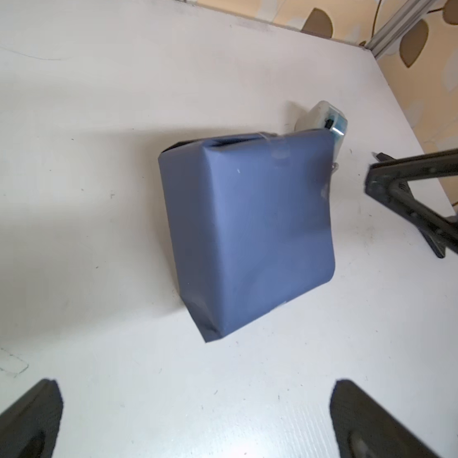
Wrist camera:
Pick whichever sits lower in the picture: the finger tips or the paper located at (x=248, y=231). the finger tips
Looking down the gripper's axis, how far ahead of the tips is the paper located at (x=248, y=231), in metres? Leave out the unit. 0.121
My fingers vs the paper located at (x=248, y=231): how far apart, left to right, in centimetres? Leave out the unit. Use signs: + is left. -3.9
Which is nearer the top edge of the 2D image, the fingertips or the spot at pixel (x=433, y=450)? the fingertips
